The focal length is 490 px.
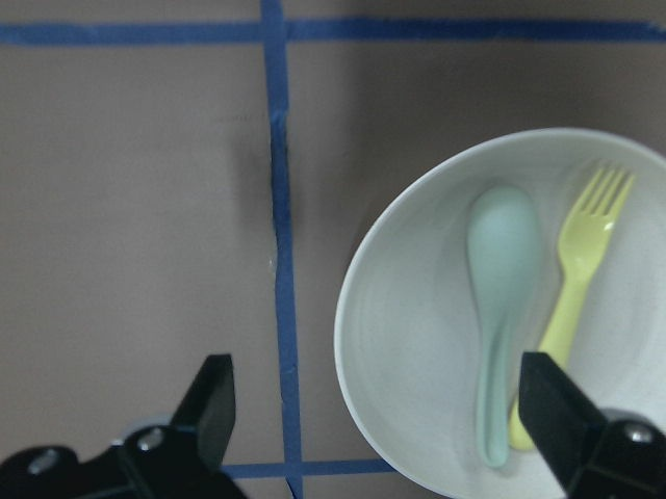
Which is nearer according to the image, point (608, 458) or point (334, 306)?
point (608, 458)

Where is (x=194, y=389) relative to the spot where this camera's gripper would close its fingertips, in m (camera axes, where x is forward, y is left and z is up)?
(-0.038, 0.048, 0.003)

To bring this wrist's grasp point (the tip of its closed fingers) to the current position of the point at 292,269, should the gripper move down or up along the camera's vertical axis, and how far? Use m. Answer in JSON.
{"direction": "up", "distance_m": 0.027}

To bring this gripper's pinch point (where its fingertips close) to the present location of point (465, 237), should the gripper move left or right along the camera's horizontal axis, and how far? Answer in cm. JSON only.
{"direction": "right", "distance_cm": 5.2}

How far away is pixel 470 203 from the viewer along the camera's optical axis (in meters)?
0.246

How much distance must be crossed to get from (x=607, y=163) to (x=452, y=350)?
123mm

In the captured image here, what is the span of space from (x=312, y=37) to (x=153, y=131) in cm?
8.5

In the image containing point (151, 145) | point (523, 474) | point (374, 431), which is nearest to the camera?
point (151, 145)

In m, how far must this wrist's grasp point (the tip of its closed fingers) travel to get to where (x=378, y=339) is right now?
0.098

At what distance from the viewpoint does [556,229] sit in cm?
25.2

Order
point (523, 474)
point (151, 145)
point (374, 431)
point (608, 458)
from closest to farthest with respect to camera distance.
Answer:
point (608, 458) < point (151, 145) < point (374, 431) < point (523, 474)

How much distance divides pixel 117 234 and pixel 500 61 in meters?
0.201

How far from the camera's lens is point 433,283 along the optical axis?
25.7 cm

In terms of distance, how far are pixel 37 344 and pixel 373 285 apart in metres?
0.176

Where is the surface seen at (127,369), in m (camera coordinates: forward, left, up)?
(0.259, 0.114, -0.065)

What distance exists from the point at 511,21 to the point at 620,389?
20.7 cm

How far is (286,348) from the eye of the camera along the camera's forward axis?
0.262 metres

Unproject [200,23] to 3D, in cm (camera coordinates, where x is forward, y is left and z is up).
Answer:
(21.4, 6.2, 9.9)

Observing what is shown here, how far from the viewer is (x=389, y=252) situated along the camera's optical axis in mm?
250

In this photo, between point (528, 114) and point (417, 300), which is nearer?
point (528, 114)

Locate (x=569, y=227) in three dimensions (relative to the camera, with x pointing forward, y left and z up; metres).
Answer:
(0.242, -0.113, 0.010)

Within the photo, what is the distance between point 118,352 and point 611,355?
0.272 meters

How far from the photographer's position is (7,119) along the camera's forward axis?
219 millimetres

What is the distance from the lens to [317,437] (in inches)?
10.99

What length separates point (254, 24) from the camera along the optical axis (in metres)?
0.216

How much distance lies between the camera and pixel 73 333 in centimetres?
25.1

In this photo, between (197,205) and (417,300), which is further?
(417,300)
